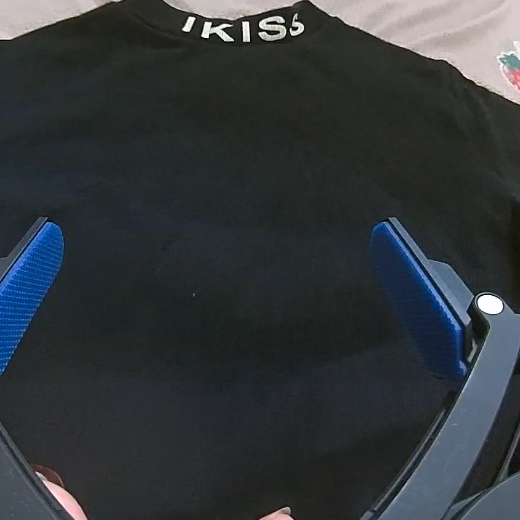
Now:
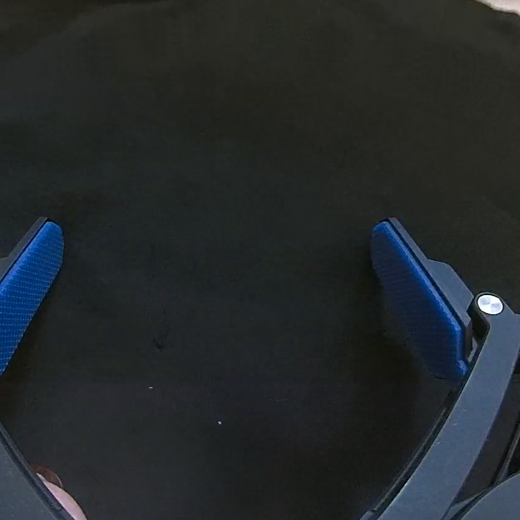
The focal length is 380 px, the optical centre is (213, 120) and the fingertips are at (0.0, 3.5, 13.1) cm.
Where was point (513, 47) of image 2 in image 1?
[433, 89]
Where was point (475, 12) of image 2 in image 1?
[407, 61]
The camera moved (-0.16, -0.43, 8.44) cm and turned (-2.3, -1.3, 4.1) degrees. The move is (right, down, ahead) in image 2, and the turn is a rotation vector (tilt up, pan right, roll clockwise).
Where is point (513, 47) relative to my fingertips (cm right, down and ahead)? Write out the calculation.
Same point in image 1: (433, 89)
Lens distortion: too large to triangulate
Depth ≈ 15.9 cm
Right of the camera ≈ 16.6 cm
Down from the camera ≈ -4.0 cm
From the fingertips = (right, down, depth) - fingertips = (16.6, -4.0, 15.9) - (0.0, 3.5, 13.1) = (16.6, -7.5, 2.8) cm
Would closing now pinch that exact spot? no
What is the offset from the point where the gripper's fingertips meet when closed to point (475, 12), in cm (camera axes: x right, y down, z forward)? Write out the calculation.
Same point in image 1: (407, 61)
Lens distortion: too large to triangulate
Depth ≈ 17.7 cm
Right of the camera ≈ 15.3 cm
Down from the camera ≈ -6.3 cm
From the fingertips = (right, down, depth) - fingertips = (15.3, -6.3, 17.7) - (0.0, 3.5, 13.1) = (15.3, -9.8, 4.6) cm
Would closing now pinch that exact spot? no
